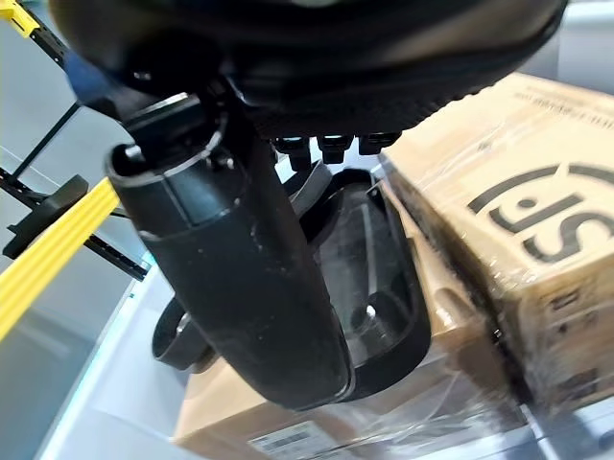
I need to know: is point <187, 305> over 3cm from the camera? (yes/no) Yes
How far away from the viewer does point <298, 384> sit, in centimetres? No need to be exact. 8cm.
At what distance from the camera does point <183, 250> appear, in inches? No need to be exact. It's 2in away.
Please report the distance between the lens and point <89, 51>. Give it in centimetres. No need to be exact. Looks like 4cm.
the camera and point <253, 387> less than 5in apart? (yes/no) Yes
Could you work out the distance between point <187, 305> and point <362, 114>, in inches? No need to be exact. They're about 2in apart.
